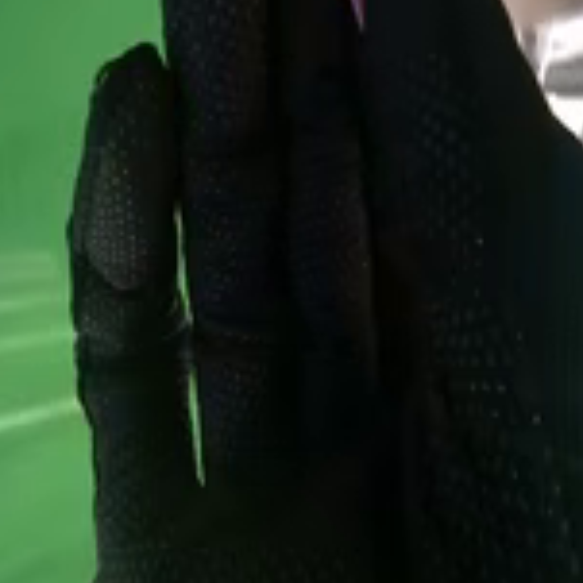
**Can you tell if the spot at 1,40 is more than 0.23 meters away from the camera?**
yes

**Guess how far the spot at 90,59 is from the lens. I need it in m. Roughly is fine. Leave out the unit.**
0.38

**For this image, determine the depth of the spot at 59,17. I need it in m. Roughly is fine. Leave out the unit.**
0.36

**What is the depth value of the spot at 59,314, in m? Roughly is fine. Leave out the unit.**
0.40

**How far does the spot at 59,314 sit from the spot at 1,40, in m? Roughly is fine. Leave out the unit.**
0.14

